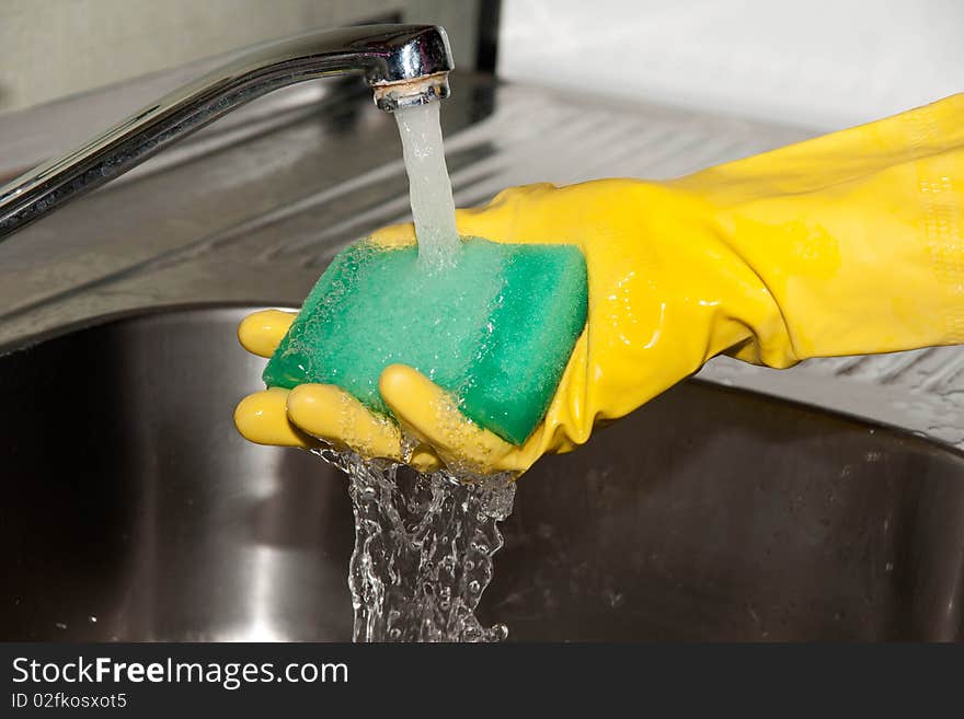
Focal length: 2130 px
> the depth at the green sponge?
Roughly 82.4 cm.
